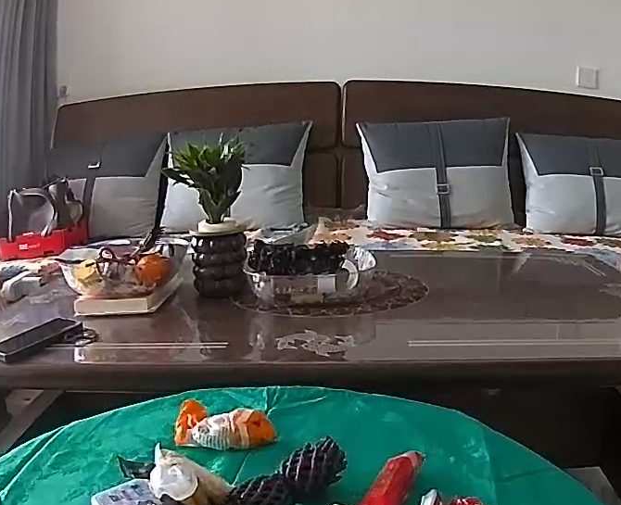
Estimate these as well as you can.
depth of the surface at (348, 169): 2.28 meters.
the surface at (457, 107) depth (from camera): 2.23 meters.
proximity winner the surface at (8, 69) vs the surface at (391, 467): The surface at (391, 467).
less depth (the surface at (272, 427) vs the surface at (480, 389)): The surface at (272, 427).
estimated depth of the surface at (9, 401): 1.21 meters.
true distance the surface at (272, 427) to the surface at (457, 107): 1.92 meters.
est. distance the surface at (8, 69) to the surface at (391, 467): 2.44 meters.
